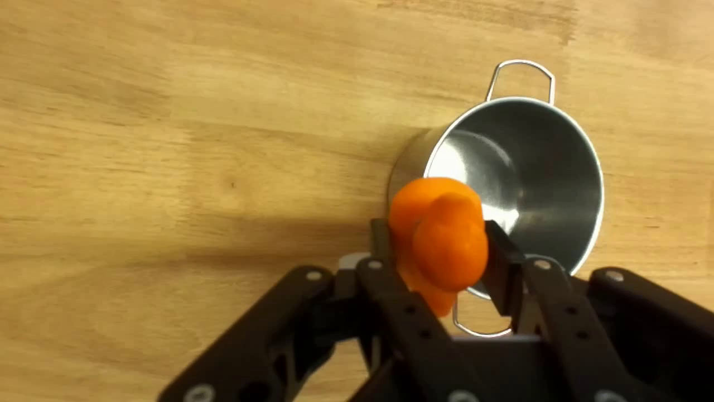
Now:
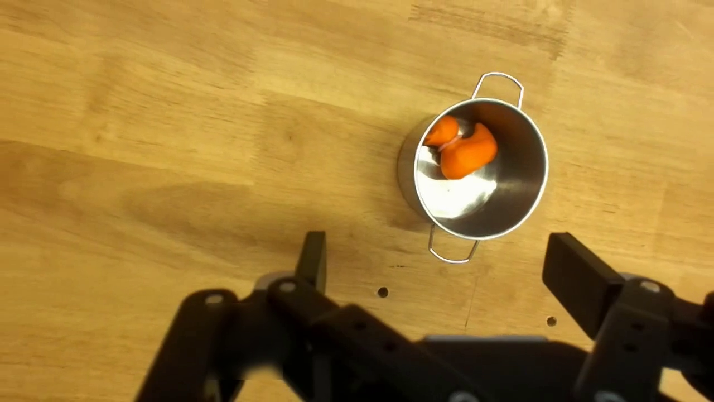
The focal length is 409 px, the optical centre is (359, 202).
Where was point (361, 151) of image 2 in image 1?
[335, 190]
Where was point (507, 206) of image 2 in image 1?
[545, 241]
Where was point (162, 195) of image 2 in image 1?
[44, 295]
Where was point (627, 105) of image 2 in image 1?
[655, 93]
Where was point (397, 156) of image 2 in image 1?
[385, 191]
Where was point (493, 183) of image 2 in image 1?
[513, 212]
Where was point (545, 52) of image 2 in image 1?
[553, 36]
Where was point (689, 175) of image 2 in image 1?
out of view
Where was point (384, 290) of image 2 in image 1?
hidden
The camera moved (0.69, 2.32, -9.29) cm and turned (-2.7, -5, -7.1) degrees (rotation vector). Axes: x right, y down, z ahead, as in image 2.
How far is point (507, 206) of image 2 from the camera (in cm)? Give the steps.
Match in image 1: (545, 241)
Lens distortion: small
Corrected for the turn = (545, 241) rotated by (2.7, 5, 7.1) degrees = (583, 249)
Parallax in x = 583 - 507 = 76 px
Pixels from centre = 583 - 359 = 224 px
Depth = (focal length * move right - pixels from centre * move ahead) / parallax = (409 * 0.69 - 224 * (-9.29)) / 76 = (282.21 - (-2080.96)) / 76 = 2363.17 / 76 = 31.1 cm
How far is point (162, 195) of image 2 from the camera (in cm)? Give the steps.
Match in image 1: (44, 295)
Lens distortion: small
Corrected for the turn = (44, 295) rotated by (2.7, 5, 7.1) degrees = (92, 235)
Parallax in x = 92 - 162 = -70 px
Pixels from centre = 92 - 359 = -267 px
Depth = (focal length * move right - pixels from centre * move ahead) / parallax = (409 * 0.69 - (-267) * (-9.29)) / (-70) = (282.21 - 2480.43) / (-70) = -2198.22 / (-70) = 31.4 cm
